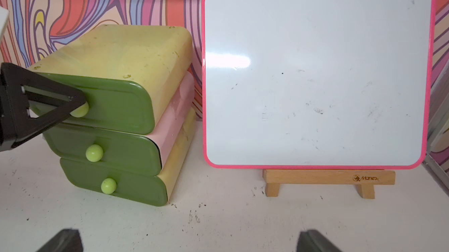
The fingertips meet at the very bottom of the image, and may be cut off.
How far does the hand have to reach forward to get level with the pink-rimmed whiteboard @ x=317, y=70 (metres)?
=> About 0.291 m
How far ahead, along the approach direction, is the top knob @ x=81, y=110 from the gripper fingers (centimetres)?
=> About 19.5 cm
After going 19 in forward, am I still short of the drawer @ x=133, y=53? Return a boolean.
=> False
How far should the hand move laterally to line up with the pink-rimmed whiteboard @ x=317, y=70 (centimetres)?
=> Right 19.7 cm
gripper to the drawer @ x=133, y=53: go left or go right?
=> Left
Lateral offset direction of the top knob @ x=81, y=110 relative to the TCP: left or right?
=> Left
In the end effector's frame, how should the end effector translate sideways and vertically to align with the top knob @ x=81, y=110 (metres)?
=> Left 0.143 m, down 0.036 m
